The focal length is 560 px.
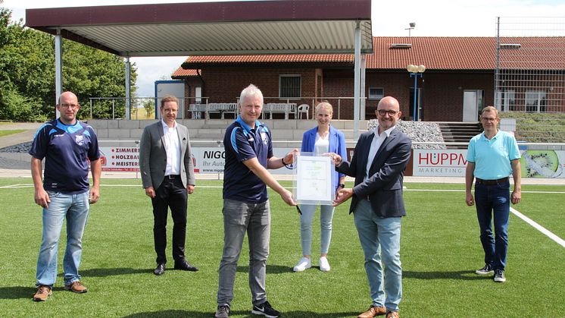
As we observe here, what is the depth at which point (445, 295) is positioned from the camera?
5629mm

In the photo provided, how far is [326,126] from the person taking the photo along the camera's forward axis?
6363mm

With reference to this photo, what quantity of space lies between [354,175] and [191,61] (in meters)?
27.5

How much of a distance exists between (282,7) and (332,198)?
15.2 metres

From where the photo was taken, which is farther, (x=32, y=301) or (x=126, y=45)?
(x=126, y=45)

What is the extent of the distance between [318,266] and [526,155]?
11620 millimetres

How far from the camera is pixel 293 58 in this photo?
1213 inches

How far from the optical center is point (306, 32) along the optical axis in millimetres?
21812

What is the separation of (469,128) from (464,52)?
30.9ft

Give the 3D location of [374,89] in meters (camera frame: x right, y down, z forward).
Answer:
(5.69, -4.30, 34.75)

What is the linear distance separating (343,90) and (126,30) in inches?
604

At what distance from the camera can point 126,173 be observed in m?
18.0

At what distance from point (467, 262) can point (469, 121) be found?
29.6 meters

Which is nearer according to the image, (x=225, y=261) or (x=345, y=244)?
(x=225, y=261)

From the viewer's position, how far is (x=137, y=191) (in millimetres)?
13812

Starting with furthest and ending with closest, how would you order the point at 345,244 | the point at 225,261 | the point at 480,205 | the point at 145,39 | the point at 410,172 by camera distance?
the point at 145,39 > the point at 410,172 > the point at 345,244 > the point at 480,205 > the point at 225,261

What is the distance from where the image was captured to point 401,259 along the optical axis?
7.18 m

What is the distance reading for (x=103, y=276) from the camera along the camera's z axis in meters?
6.24

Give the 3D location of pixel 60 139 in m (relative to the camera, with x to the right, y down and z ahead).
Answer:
(-2.10, -0.19, 5.34)

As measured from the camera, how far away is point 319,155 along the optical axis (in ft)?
16.3

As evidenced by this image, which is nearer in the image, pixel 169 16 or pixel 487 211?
pixel 487 211

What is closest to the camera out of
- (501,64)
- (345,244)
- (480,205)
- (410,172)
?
(480,205)

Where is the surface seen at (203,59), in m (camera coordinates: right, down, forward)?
(-4.45, -5.58, 31.61)
